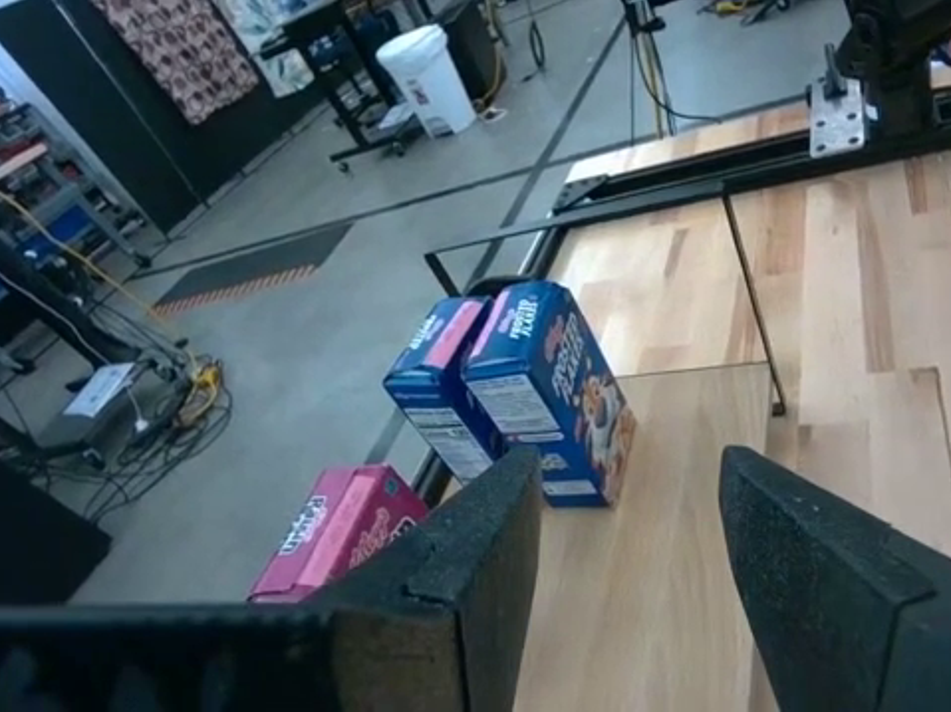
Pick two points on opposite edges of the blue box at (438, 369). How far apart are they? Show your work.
Physical span: about 9.6 cm
Opposite edges: (433, 308), (448, 465)
Span in pixels = sqrt((448 - 433)^2 + (465 - 308)^2) = 158 px
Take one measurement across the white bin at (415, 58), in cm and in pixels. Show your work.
Physical span: about 35.3 cm
Opposite edges: (404, 93), (456, 73)
Span in pixels = sqrt((456 - 404)^2 + (93 - 73)^2) = 56 px
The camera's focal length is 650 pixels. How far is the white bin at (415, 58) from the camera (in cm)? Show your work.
Depth = focal length * physical span / span in pixels = 650 * 35.3 / 56 = 409.7 cm
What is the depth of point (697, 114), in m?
3.041
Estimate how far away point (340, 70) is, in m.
4.506
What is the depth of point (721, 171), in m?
0.702
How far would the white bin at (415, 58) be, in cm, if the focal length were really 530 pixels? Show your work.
Depth = focal length * physical span / span in pixels = 530 * 35.3 / 56 = 334.1 cm
